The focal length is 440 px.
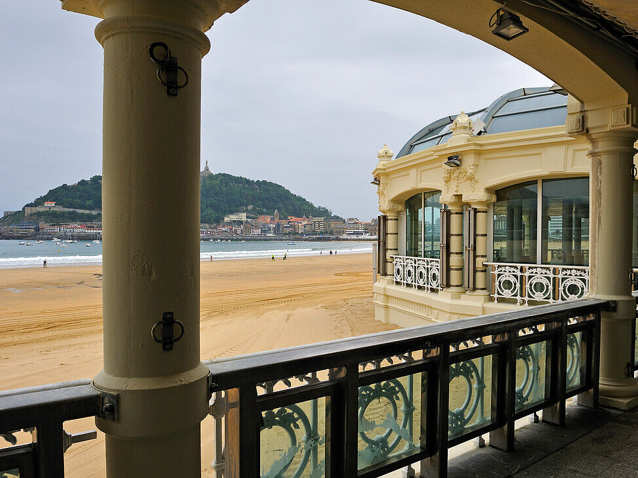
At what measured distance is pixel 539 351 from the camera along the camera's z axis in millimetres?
3186

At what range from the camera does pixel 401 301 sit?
11.1 metres

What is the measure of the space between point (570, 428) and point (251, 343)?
26.3 ft

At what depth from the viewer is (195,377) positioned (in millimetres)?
1542

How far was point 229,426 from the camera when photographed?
74.0 inches

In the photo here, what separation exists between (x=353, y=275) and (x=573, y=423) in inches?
1027

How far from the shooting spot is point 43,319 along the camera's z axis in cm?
1412

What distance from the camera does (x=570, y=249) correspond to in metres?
8.32

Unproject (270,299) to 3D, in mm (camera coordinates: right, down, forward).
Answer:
(-1934, 2450, 18014)

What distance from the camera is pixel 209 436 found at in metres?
5.07

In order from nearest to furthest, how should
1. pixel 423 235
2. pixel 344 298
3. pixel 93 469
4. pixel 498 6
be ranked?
pixel 498 6 → pixel 93 469 → pixel 423 235 → pixel 344 298

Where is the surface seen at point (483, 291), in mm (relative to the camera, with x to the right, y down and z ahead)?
(3366, 1078, 8960)

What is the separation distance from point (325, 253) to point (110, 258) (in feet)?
192

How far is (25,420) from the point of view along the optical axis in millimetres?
1385

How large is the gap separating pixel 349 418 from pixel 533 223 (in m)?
7.96

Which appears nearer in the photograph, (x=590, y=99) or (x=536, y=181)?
(x=590, y=99)

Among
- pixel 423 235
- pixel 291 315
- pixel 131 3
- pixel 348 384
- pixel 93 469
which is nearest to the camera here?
pixel 131 3

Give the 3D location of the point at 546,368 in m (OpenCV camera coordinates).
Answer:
(1.68, 0.96, 3.22)

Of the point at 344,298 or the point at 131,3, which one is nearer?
the point at 131,3

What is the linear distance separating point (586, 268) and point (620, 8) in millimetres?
5923

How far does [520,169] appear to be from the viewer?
27.6 feet

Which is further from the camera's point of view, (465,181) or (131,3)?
(465,181)

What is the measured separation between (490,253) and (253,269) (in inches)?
1055
